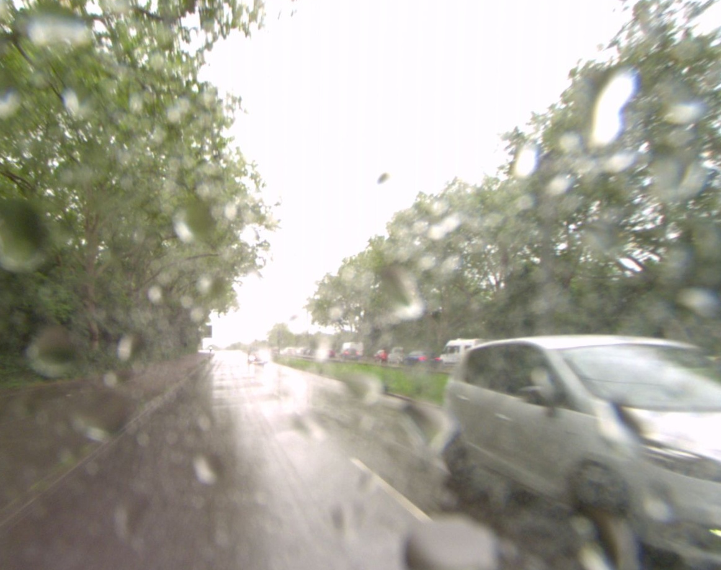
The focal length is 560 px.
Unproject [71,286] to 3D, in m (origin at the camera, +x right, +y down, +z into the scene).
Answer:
(-12.16, -0.08, 21.77)

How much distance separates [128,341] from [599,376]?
3081 cm

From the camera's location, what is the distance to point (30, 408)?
1226cm

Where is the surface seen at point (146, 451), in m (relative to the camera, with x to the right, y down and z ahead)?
(-3.52, 2.71, 8.54)

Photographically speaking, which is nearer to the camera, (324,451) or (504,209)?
(324,451)

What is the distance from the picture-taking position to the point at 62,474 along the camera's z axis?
6.21m

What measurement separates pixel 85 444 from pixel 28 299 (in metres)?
13.0

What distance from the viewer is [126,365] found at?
31795mm

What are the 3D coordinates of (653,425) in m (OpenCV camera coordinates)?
(2.11, 1.11, 4.91)

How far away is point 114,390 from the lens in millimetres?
18513

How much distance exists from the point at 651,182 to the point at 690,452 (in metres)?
31.8

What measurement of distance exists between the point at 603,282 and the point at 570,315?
9.36ft

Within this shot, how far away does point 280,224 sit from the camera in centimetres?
4104

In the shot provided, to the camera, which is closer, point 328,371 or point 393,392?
point 393,392

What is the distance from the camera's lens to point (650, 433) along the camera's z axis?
183 inches

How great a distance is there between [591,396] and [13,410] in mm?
11999

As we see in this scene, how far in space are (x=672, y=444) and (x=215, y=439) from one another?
278 inches

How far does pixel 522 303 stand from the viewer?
52554mm

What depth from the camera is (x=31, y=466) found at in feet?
21.4

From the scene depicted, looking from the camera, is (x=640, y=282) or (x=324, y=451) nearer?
(x=324, y=451)

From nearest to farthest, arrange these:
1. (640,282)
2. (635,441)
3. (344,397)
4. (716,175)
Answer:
1. (635,441)
2. (344,397)
3. (716,175)
4. (640,282)

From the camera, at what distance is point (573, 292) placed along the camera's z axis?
48.5 metres

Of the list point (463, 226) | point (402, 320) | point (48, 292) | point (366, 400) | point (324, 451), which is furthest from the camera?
point (402, 320)
